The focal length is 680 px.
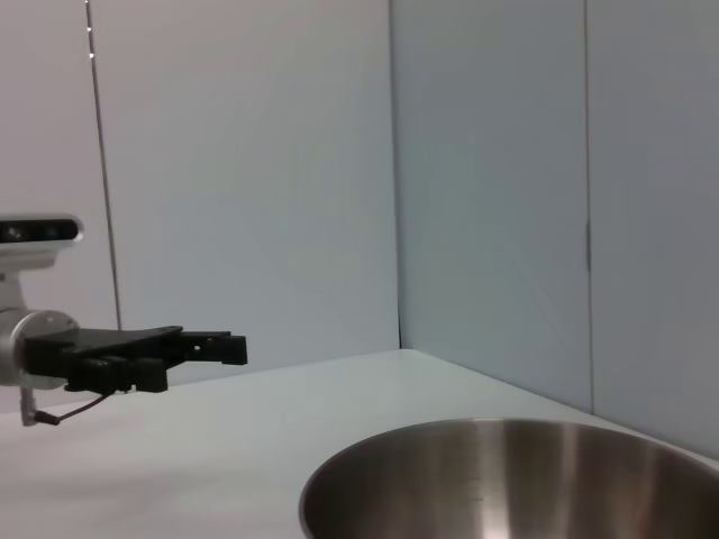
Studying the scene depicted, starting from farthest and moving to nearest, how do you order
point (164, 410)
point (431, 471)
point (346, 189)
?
point (346, 189)
point (164, 410)
point (431, 471)

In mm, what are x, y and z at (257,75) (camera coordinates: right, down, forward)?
(-144, -258, 901)

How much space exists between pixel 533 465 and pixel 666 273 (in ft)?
0.754

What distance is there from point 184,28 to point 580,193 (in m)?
0.528

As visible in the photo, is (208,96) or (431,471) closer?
(431,471)

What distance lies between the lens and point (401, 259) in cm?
101.8

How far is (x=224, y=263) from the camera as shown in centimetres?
90.6

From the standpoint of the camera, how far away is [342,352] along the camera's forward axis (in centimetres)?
99.6

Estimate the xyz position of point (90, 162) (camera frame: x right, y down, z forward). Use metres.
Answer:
(-0.331, -0.131, 0.822)

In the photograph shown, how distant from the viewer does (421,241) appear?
950 mm

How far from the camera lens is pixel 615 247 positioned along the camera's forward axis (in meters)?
0.610

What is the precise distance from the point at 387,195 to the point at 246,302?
260 mm

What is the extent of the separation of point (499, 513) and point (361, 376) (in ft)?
1.573

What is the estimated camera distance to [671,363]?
56.4cm

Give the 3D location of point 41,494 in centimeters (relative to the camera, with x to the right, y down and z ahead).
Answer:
(-27.2, 18.6, 57.2)

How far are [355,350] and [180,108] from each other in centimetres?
41.6

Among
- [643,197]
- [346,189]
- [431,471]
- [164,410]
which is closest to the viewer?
[431,471]

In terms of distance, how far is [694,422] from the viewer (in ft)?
1.797

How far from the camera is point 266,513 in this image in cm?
51.8

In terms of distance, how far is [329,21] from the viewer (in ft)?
3.073

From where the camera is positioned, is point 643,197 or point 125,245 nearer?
point 643,197

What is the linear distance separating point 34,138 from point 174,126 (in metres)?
0.160
